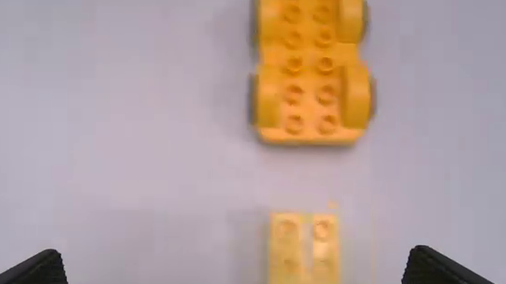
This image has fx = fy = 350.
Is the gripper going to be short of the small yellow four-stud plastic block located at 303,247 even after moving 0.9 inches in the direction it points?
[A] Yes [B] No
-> [A] Yes
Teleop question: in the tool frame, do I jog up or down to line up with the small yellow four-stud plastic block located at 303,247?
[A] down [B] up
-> [A] down
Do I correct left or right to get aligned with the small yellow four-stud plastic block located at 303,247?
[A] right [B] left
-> [A] right
